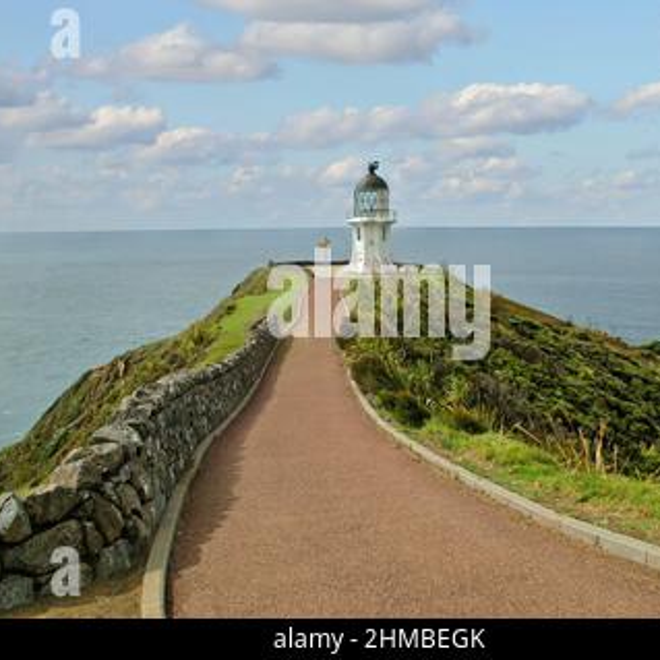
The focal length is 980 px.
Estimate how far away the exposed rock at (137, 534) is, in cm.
989.8
